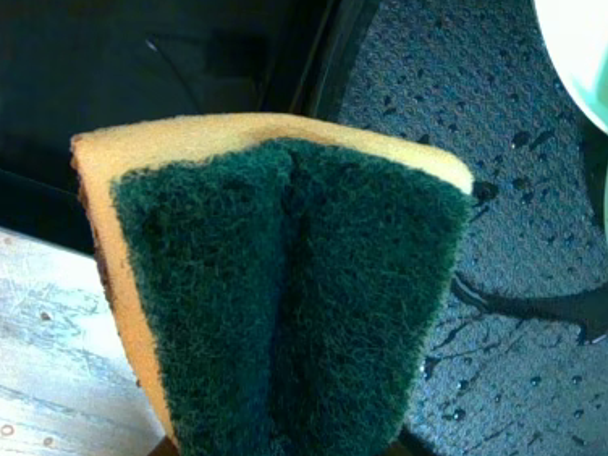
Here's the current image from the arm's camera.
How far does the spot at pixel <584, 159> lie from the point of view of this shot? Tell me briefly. The depth is 22 centimetres.
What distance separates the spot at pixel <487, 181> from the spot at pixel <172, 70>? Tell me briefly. The distance is about 13 centimetres.
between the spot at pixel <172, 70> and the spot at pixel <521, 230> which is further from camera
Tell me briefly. I'd go with the spot at pixel <521, 230>.
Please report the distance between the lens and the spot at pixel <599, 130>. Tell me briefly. 21 centimetres or so.
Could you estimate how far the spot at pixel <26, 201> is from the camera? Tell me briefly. About 19 centimetres.
